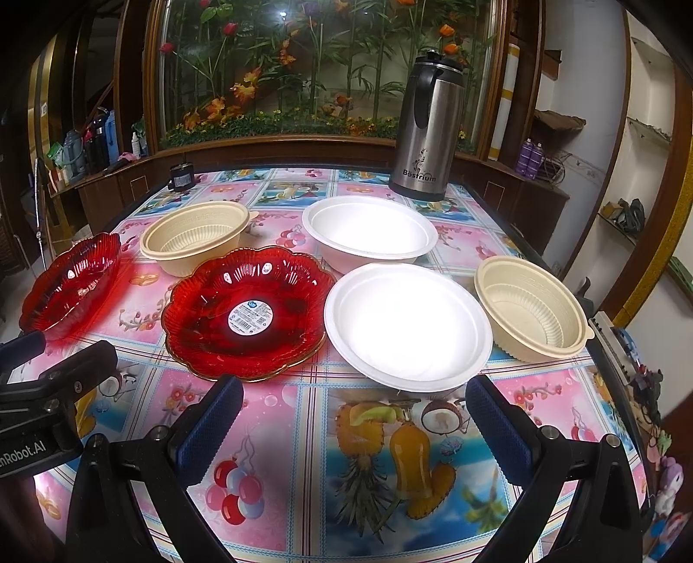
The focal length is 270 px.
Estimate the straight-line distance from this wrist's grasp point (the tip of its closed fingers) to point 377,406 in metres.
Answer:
0.07

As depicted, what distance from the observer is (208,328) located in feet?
0.72

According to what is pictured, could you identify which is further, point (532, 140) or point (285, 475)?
point (532, 140)

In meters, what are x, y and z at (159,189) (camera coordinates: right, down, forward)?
(-0.491, -0.276, 0.499)

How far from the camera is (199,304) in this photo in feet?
0.76

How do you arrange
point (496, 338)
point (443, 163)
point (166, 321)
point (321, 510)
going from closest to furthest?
point (321, 510) < point (166, 321) < point (496, 338) < point (443, 163)

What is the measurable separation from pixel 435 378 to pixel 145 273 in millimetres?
358

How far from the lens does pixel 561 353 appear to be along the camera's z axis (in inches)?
6.84

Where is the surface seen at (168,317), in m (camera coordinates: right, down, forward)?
(-0.163, 0.017, 0.193)

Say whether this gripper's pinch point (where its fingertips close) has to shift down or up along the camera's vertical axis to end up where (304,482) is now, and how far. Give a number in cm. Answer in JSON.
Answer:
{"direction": "down", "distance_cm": 7.9}

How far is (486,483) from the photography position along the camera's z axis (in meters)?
0.14

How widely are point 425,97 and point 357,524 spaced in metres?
0.52

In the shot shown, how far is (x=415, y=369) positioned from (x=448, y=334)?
0.140ft

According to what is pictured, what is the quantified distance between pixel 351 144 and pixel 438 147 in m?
0.84

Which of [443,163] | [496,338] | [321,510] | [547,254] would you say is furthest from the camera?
[547,254]

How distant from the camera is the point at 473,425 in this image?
0.17 metres

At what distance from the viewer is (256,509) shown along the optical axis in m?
0.12

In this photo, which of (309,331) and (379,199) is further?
(379,199)

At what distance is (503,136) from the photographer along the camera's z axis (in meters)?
1.18

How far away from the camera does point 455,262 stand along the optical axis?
0.34m

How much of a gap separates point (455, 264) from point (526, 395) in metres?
0.20

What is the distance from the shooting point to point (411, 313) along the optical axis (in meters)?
0.24

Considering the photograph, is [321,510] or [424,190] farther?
[424,190]

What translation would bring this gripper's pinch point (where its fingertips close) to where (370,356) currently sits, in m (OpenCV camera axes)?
(0.013, 0.012, 0.090)

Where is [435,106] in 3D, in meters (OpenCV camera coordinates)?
(0.145, -0.340, 0.365)

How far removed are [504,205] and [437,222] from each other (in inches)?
44.02

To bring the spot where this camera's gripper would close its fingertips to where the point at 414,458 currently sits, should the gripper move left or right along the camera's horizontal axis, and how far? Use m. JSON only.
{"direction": "right", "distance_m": 0.040}
